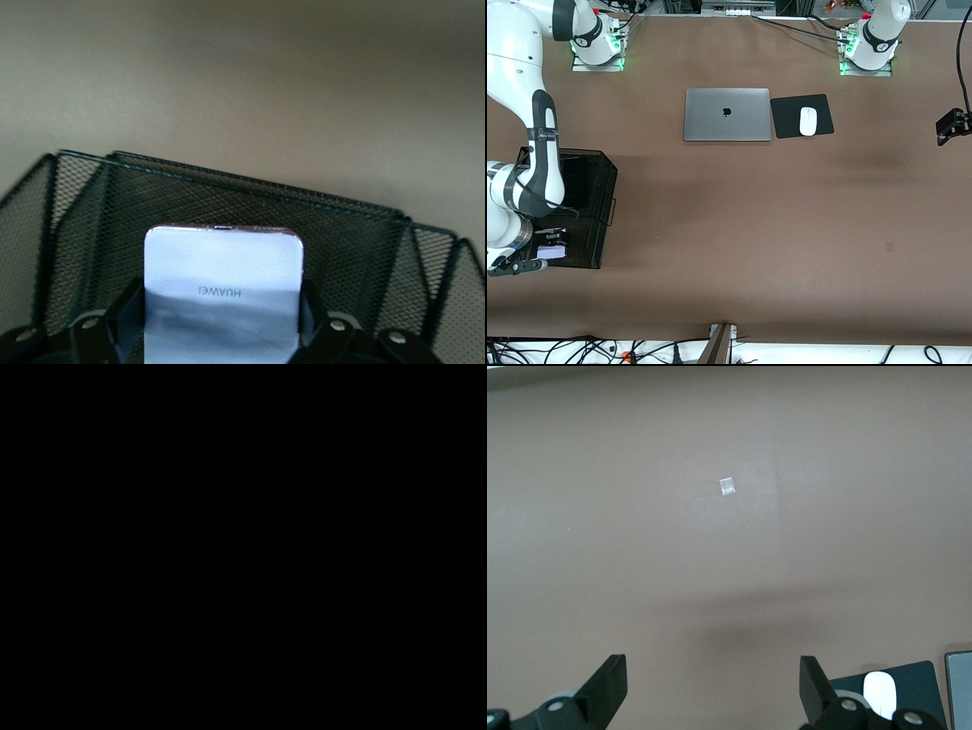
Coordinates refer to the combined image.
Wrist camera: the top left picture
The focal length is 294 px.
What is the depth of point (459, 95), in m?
0.230
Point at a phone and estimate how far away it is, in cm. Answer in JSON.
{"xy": [221, 292], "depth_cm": 13.6}
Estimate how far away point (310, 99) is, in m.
0.230
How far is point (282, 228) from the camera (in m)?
0.145
